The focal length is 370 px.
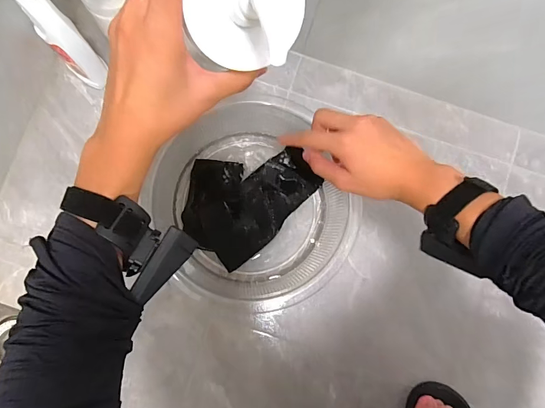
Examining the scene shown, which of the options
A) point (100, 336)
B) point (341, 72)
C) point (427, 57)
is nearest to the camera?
point (100, 336)

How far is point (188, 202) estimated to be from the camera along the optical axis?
1.946 feet

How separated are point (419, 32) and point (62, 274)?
0.52 meters

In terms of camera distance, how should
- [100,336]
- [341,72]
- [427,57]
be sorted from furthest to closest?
[341,72] → [427,57] → [100,336]

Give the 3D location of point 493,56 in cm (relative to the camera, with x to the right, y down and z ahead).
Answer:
(31.1, -21.0, 55.0)

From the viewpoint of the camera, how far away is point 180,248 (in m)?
0.31

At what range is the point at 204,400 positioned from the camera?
1.898 ft

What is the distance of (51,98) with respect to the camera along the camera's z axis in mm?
619

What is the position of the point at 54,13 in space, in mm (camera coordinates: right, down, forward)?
(-282, -247, 460)

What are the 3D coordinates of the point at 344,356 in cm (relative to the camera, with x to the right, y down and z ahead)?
(11.2, 24.2, 60.1)

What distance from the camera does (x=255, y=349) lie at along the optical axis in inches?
23.41

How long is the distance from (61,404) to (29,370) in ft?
0.10

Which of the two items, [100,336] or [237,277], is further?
[237,277]

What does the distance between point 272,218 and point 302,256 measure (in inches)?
3.22

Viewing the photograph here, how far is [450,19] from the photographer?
0.48 metres

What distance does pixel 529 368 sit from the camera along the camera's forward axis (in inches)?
24.74

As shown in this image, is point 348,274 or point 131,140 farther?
point 348,274

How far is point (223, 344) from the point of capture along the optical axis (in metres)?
0.59

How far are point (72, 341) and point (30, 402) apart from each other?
0.04 meters

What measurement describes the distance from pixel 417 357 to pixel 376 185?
14.81 inches

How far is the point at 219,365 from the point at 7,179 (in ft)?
1.52

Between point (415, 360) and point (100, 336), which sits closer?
point (100, 336)

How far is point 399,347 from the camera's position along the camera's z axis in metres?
0.61
